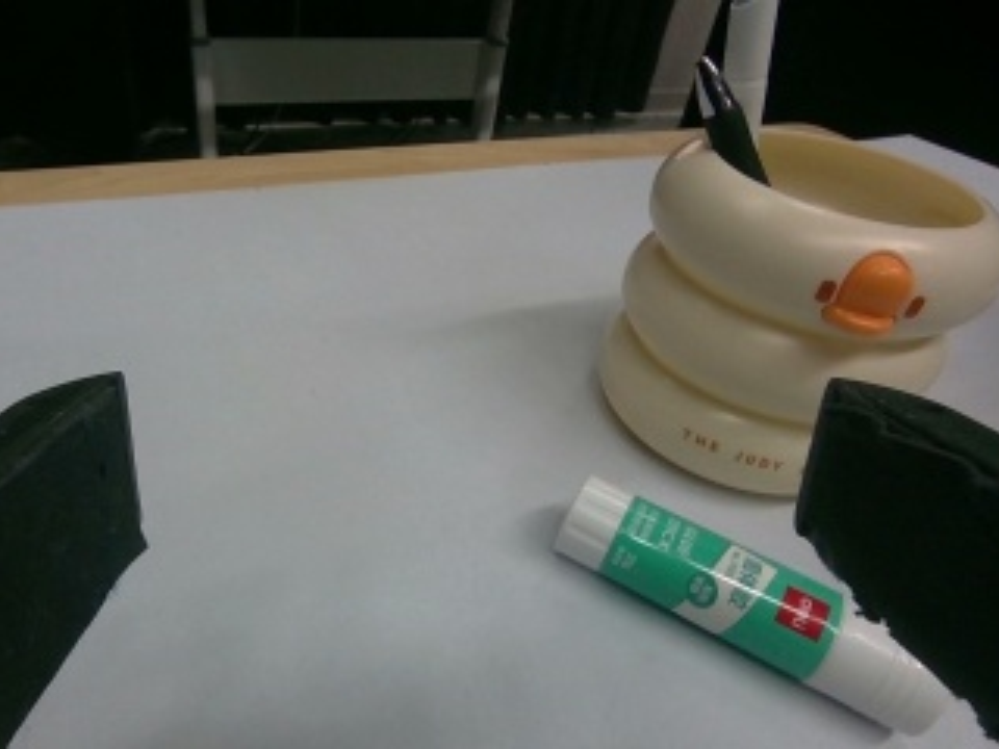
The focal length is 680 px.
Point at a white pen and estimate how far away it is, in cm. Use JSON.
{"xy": [750, 35], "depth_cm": 19.7}
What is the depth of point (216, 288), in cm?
30.3
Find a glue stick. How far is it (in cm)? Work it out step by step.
Location: (753, 600)
Edge pixels: (737, 648), (781, 565)
Size in the image = sqrt((781 - 737)**2 + (648 - 565)**2) = 94 px
Actual size ~ 2.5 cm
Distance from the camera = focal length * actual size / size in the image = 680 * 2.5 / 94 = 18.1 cm
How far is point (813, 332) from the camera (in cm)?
19.2
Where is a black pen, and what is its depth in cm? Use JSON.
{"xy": [722, 113], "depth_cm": 20.4}
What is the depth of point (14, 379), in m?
0.245
